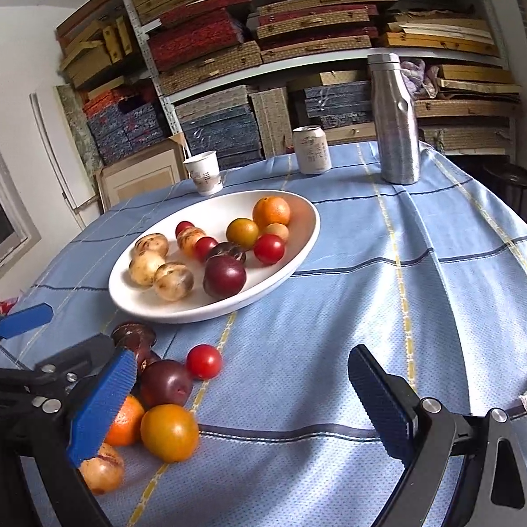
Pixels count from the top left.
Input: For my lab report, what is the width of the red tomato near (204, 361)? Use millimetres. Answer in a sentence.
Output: The breadth of the red tomato near (204, 361) is about 28 mm.
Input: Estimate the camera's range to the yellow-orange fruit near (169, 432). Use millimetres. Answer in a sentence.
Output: The yellow-orange fruit near (169, 432) lies at roughly 138 mm from the camera.
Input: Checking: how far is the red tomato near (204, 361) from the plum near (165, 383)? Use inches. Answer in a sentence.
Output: Between the red tomato near (204, 361) and the plum near (165, 383), the distance is 1.3 in.
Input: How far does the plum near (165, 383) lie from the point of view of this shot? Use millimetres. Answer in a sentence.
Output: The plum near (165, 383) is at a depth of 170 mm.
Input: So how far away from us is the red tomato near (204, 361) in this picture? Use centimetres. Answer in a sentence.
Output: In camera coordinates, the red tomato near (204, 361) has a depth of 19.1 cm.
